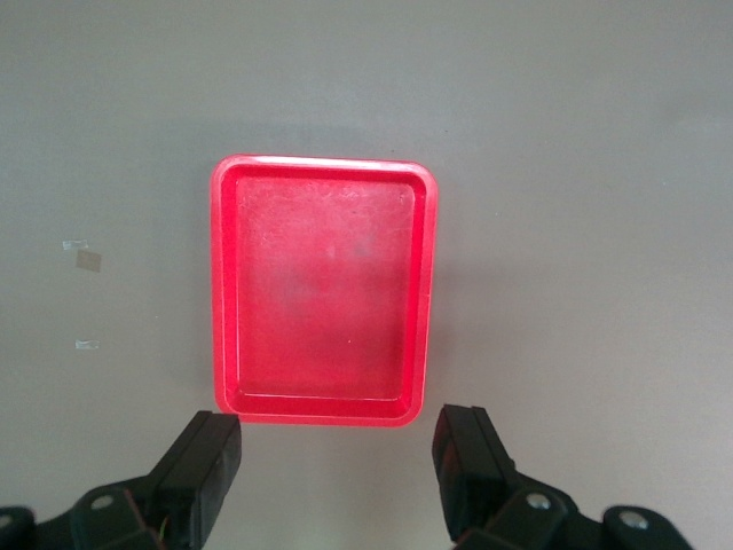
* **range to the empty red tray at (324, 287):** 56 cm
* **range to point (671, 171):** 54 cm
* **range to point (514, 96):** 52 cm
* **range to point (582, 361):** 59 cm
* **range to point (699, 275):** 57 cm
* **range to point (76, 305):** 57 cm
